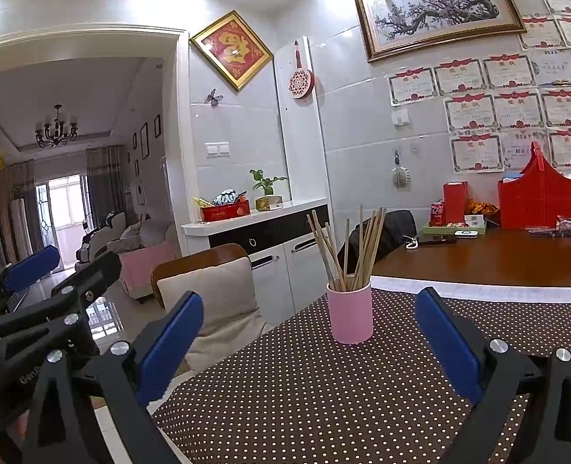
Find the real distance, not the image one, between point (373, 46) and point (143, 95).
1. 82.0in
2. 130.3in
2
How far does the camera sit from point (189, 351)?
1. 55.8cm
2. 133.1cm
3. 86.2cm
3
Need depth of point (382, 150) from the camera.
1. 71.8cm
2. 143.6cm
2
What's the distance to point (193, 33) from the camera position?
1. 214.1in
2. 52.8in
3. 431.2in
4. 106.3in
2
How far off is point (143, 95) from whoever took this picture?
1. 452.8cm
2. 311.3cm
2
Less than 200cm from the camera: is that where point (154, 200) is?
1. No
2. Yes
1
